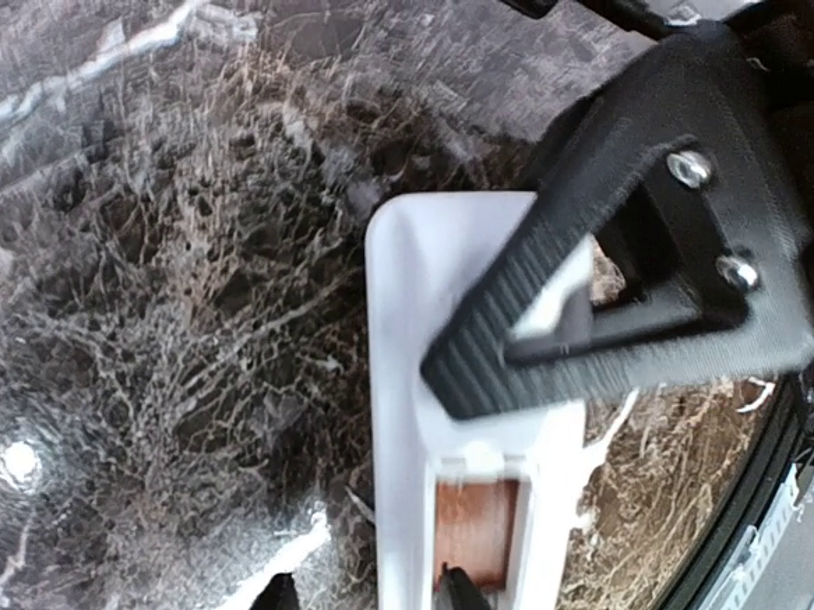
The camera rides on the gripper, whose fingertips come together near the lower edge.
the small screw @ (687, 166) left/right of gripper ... Right
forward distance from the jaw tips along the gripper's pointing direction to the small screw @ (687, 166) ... 0.008 metres
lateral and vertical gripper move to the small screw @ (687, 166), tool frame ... 0.053 metres to the right and 0.087 metres up
